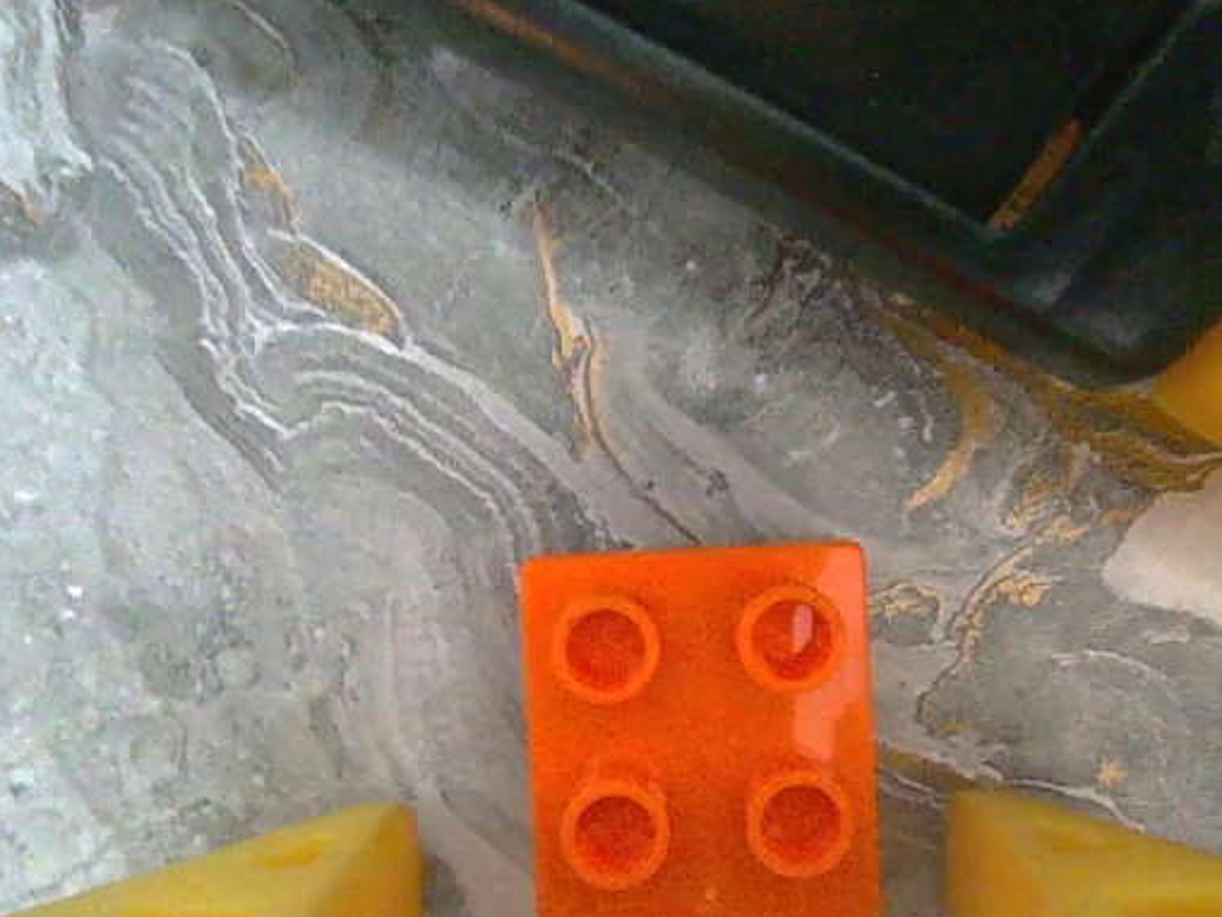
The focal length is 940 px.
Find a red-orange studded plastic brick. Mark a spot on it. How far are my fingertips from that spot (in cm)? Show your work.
Where the fingertips would meet: at (681, 845), depth ≈ 9.3 cm
Red-orange studded plastic brick: at (702, 742), depth ≈ 8.4 cm
Forward = object depth - fingertip depth = 8.4 - 9.3 = -0.9 cm
Right of the fingertips ≈ 0.2 cm
Down from the fingertips ≈ -1.3 cm
Distance = √(forward² + right² + down²) = √((-0.9)² + 0.2² + (-1.3)²) = 1.6 cm
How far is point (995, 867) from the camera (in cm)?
8.0
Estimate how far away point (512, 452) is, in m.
0.10
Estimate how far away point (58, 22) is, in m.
0.09
